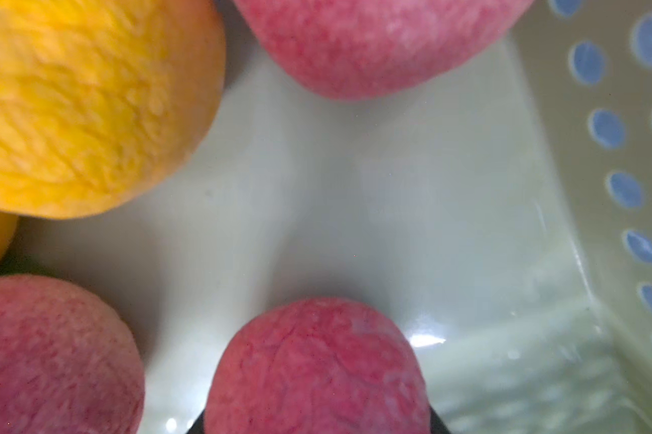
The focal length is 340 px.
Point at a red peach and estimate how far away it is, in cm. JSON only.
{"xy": [317, 403], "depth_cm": 6.8}
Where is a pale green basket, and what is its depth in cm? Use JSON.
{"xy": [631, 298], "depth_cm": 9.5}
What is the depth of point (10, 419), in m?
0.068
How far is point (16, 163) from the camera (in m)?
0.052
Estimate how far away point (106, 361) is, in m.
0.085
